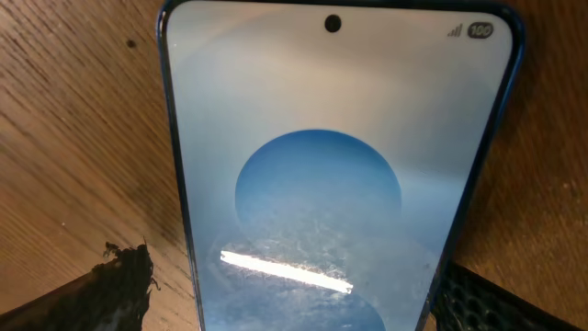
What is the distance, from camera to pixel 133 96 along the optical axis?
3.16 inches

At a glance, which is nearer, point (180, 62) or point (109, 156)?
point (180, 62)

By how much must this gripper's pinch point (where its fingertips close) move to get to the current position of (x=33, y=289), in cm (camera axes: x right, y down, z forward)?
(-10.3, 1.5, 2.2)

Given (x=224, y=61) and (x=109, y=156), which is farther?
(x=109, y=156)

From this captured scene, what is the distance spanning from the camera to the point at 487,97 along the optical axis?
63 mm

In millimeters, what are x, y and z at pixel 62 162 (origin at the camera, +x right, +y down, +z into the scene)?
(-72, -1, 91)

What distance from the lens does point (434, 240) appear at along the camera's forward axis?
0.079 m

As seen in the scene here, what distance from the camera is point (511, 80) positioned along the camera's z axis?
0.205 ft

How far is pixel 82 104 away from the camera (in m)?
0.082

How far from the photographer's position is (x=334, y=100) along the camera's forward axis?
67mm

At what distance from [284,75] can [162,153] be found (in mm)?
45

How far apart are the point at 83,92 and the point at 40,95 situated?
0.042 ft

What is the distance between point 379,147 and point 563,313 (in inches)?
3.76

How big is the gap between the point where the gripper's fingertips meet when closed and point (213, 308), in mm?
30

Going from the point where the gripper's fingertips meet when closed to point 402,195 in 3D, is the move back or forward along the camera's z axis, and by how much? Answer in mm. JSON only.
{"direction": "back", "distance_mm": 21}

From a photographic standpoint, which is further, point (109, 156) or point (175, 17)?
point (109, 156)

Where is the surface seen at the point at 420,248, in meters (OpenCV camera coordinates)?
(0.034, 0.022, 0.080)

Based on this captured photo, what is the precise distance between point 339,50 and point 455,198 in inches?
1.79

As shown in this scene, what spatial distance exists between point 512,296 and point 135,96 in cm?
11.0

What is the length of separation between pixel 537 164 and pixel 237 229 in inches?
3.26

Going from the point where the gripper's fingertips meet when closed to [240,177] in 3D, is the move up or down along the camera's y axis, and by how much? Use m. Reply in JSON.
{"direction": "up", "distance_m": 0.031}

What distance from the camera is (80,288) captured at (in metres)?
0.065

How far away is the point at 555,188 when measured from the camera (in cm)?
8.1

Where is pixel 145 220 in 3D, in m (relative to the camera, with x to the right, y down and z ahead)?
(-0.049, 0.018, 0.098)

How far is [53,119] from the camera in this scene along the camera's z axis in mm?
85
